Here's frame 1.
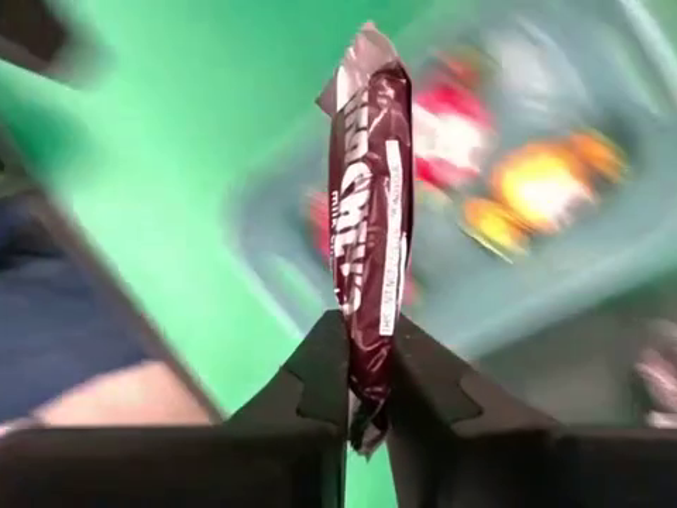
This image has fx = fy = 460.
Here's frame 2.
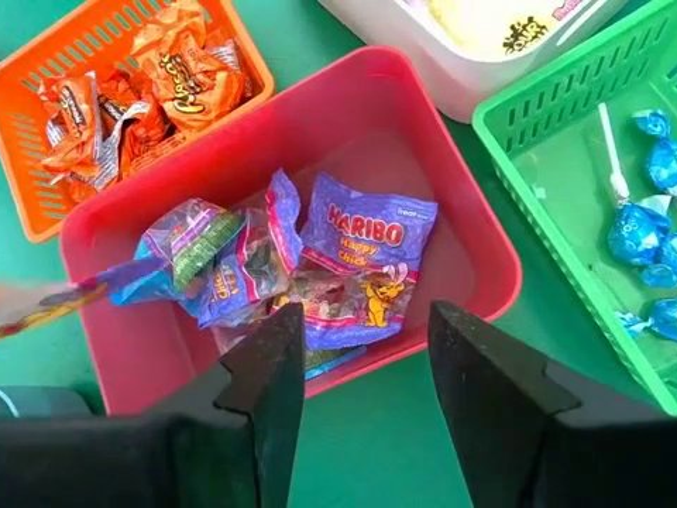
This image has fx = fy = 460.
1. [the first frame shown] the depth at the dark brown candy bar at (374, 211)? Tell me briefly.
The depth is 8.3 cm.
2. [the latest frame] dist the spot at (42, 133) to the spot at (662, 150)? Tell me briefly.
My estimate is 33.2 cm.
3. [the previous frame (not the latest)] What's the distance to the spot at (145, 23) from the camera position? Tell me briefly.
The spot at (145, 23) sits about 21.7 cm away.
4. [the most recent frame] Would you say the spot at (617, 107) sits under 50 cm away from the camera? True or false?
True.
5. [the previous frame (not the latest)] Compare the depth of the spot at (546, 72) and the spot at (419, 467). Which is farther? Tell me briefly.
My answer is the spot at (546, 72).
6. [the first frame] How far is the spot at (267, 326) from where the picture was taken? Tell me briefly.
27.3 cm or so.
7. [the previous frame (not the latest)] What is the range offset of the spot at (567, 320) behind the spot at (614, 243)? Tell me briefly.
3.7 cm.
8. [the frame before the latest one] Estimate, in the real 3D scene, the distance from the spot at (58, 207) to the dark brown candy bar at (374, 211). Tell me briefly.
Straight line: 26.1 cm.
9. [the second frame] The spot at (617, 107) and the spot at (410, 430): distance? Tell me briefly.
Around 19.2 cm.
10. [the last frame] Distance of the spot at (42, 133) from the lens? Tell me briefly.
That's 26.9 cm.
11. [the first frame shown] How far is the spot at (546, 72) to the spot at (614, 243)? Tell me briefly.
7.2 cm
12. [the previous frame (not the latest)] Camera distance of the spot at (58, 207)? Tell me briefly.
Depth: 27.3 cm.
